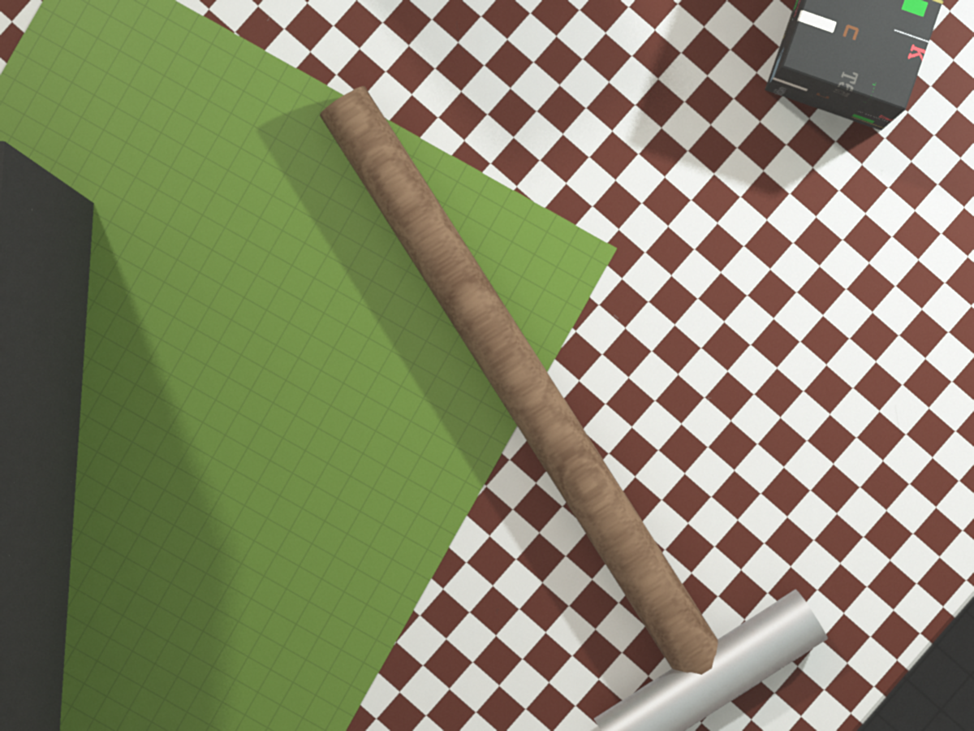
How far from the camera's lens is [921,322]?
1179 mm

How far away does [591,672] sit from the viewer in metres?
1.172

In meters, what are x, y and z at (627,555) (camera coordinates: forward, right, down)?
(1.148, 0.064, 0.086)

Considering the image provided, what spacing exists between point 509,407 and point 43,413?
0.705 ft

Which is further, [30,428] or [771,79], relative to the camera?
[771,79]

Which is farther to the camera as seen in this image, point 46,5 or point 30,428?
point 46,5

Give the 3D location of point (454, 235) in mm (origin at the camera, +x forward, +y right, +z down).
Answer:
(1160, -15, -60)

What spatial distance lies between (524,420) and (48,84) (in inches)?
10.78

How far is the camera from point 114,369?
1177 mm

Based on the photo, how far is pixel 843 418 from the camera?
117.7 centimetres

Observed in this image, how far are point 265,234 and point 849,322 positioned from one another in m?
0.276

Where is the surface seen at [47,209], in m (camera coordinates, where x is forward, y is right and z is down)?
(1.059, -0.184, -0.065)

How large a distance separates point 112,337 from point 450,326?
158mm

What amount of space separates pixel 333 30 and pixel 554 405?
0.206 meters

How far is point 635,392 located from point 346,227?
0.155m

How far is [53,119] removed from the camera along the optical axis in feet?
3.877

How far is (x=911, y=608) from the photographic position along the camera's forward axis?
46.18 inches

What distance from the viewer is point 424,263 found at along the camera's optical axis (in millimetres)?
1157

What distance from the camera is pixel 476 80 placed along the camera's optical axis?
1.183 metres

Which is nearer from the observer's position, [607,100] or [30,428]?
[30,428]

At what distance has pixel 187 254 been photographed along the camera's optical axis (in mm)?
1179
